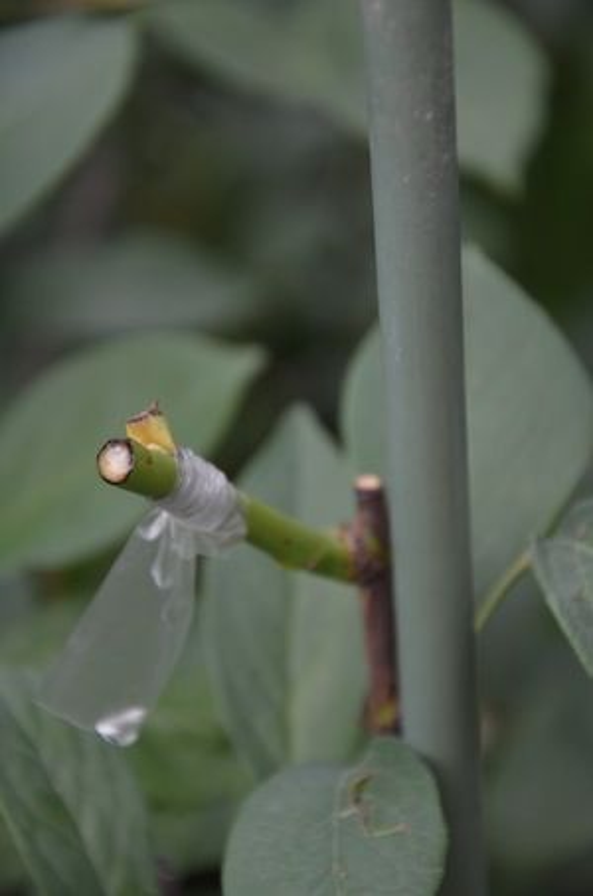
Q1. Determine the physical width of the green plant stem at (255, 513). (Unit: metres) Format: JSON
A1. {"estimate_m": 0.006}

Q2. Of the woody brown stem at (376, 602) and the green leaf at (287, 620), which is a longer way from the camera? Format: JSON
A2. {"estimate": "green leaf"}

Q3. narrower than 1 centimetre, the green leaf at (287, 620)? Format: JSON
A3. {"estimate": false}

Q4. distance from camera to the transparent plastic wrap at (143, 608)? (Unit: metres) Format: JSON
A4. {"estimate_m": 0.410}

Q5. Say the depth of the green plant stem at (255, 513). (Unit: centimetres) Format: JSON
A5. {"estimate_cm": 39.3}

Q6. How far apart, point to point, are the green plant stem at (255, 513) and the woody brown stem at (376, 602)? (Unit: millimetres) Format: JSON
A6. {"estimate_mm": 37}

